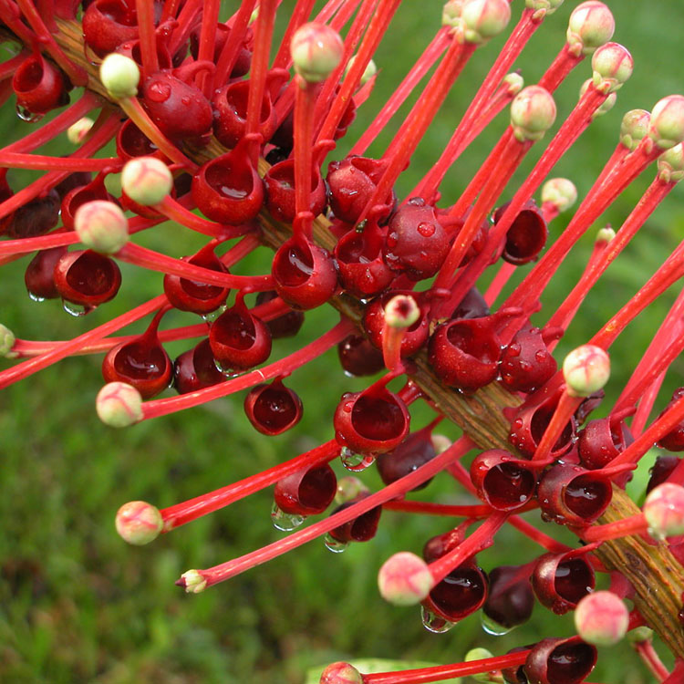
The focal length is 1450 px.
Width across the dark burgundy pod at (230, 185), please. 10mm.
